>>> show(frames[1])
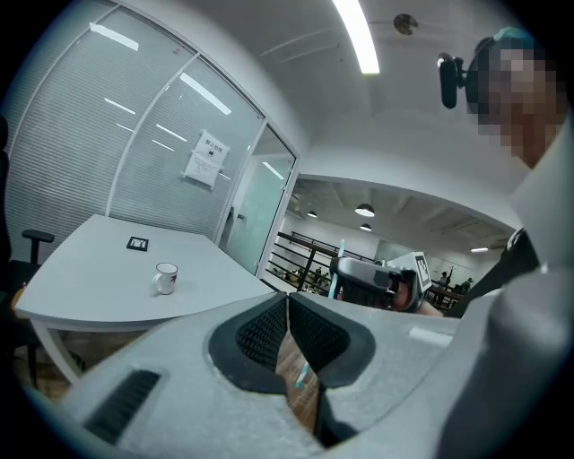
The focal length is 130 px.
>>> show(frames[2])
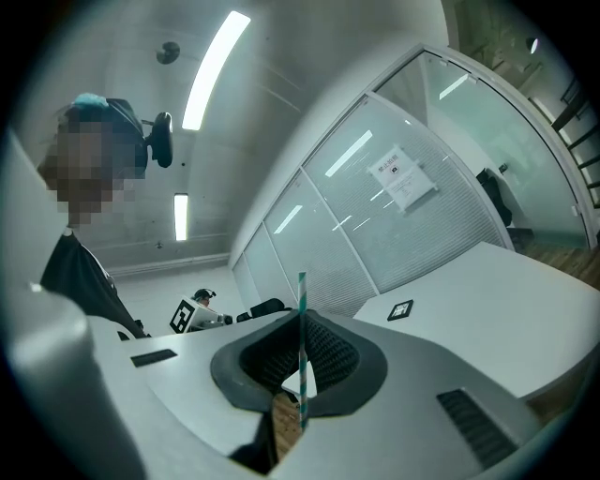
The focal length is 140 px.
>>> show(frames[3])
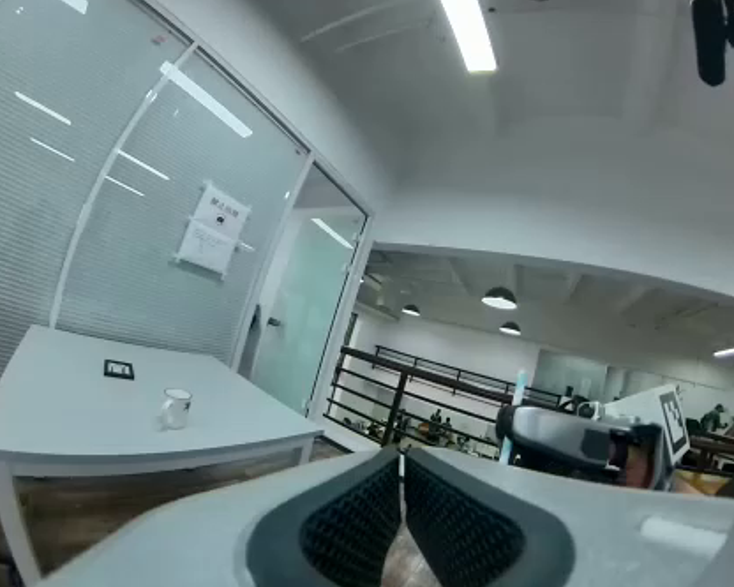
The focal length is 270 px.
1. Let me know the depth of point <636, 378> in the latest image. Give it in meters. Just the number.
3.81
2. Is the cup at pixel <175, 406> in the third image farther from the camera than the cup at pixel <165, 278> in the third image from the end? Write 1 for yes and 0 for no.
1
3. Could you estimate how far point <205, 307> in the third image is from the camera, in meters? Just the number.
1.53
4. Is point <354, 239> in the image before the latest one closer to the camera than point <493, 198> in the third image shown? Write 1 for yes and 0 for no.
1
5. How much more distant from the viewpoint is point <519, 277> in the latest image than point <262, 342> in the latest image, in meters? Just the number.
2.22
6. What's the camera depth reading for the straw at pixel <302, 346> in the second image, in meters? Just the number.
0.10
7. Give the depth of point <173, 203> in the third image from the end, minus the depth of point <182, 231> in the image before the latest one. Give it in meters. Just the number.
-1.06
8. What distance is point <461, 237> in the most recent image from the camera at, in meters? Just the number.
2.36
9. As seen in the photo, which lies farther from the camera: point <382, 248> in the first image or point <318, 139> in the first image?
point <382, 248> in the first image
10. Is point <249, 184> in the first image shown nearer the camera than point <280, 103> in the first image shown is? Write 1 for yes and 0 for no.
0
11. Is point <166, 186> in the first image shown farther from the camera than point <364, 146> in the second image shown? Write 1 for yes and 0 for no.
0
